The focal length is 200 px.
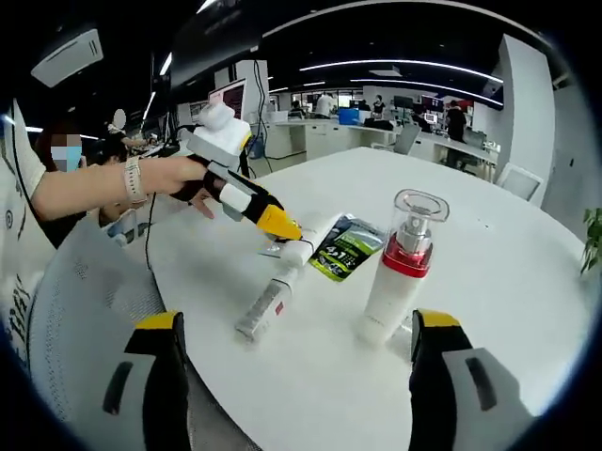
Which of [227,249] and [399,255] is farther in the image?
[227,249]

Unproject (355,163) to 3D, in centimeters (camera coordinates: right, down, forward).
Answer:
(23.8, -25.8, 77.6)

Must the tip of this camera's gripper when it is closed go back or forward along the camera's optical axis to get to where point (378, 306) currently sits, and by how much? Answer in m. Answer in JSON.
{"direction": "forward", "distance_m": 0.023}

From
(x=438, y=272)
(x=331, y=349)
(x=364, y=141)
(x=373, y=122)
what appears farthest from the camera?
(x=364, y=141)

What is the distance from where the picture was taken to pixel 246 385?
151mm

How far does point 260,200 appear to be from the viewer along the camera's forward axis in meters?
0.204

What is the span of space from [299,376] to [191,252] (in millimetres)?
298

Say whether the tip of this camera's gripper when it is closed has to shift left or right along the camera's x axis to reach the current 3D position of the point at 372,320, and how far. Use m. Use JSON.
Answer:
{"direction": "right", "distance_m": 0.059}

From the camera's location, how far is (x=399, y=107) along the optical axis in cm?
425.5

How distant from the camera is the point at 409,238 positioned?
117mm

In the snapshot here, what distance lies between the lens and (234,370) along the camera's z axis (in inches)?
6.52

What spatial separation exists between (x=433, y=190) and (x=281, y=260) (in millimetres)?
538

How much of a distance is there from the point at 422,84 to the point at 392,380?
21.715 ft

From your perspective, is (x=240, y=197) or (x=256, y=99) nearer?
(x=240, y=197)

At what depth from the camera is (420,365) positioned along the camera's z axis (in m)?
0.056

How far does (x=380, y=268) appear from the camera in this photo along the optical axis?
0.455 ft

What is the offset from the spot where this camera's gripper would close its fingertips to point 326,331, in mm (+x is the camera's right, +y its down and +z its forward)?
(22, 68, 79)

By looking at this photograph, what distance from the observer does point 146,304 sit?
235mm

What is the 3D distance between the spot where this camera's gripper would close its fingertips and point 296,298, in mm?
132

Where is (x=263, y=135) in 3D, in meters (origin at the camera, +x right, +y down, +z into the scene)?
(-0.677, -1.789, 3.617)

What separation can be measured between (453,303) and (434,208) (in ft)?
0.672

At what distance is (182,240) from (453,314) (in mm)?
512

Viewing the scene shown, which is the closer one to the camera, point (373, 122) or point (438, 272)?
point (438, 272)

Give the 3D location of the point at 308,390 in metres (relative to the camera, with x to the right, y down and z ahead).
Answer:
(0.010, 0.163, 0.146)

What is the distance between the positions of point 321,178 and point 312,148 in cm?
253.9

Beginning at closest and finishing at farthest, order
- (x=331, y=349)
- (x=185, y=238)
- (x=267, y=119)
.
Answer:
(x=331, y=349), (x=185, y=238), (x=267, y=119)

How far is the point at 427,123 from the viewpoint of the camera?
2.775 metres
